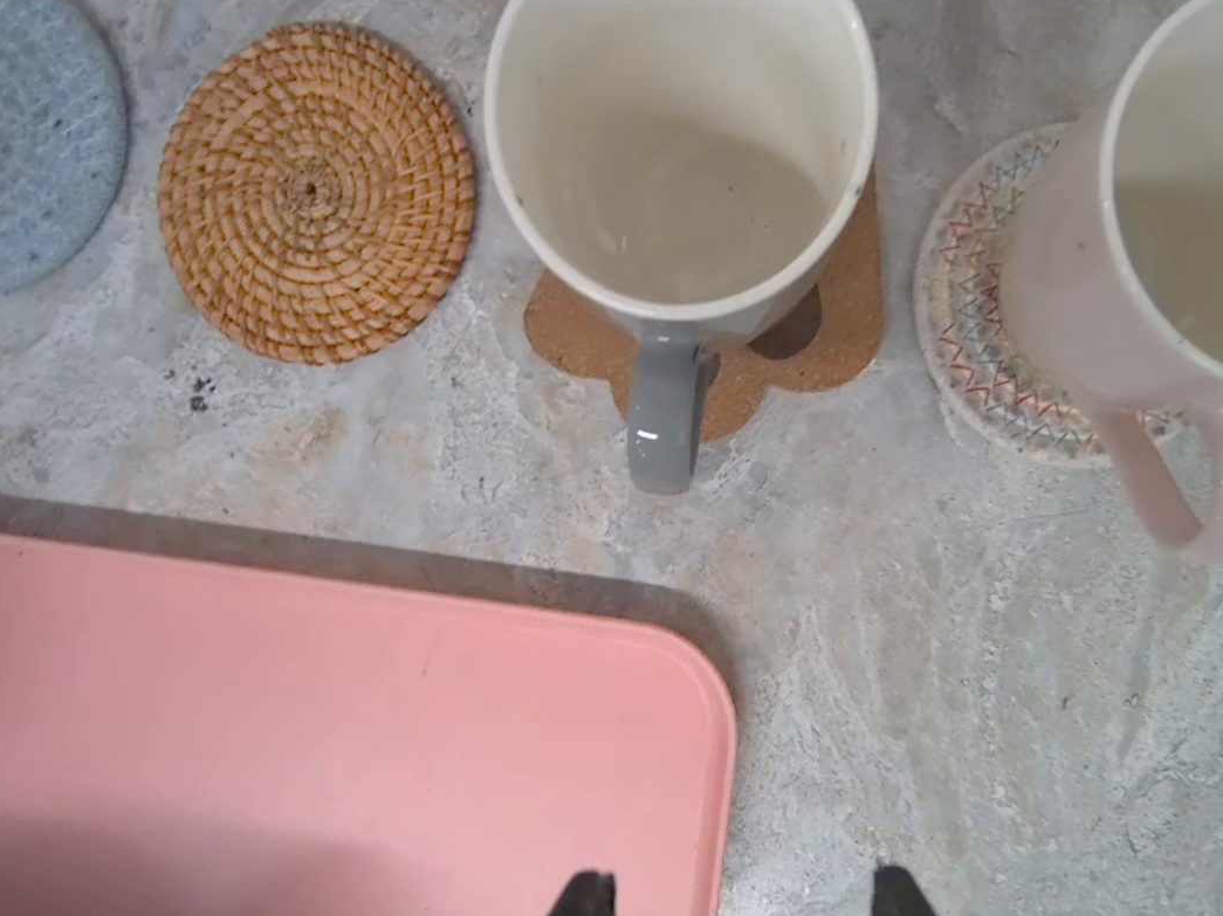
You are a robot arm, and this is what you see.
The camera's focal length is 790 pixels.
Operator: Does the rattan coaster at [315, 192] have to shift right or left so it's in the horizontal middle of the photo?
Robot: Right.
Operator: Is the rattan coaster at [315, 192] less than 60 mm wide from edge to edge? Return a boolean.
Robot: False
